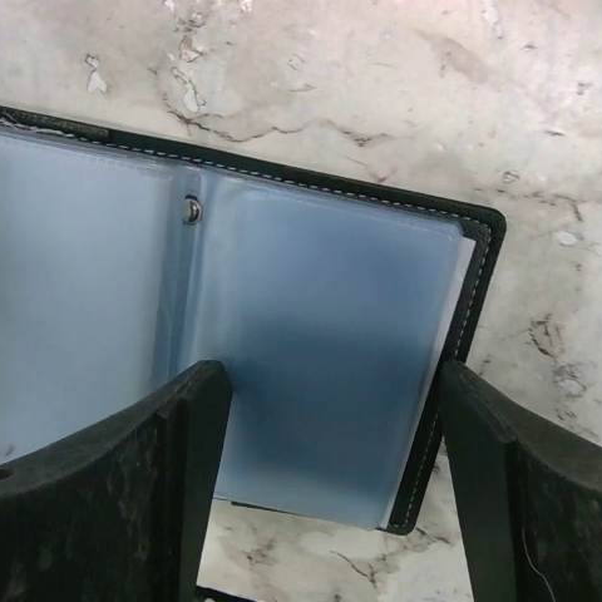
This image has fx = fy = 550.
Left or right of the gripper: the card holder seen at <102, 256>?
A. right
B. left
B. left

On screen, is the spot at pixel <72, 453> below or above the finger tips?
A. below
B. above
A. below

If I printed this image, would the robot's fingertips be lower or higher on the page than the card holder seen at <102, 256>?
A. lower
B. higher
A. lower

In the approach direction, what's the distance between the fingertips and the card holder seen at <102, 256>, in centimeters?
1.8 centimeters

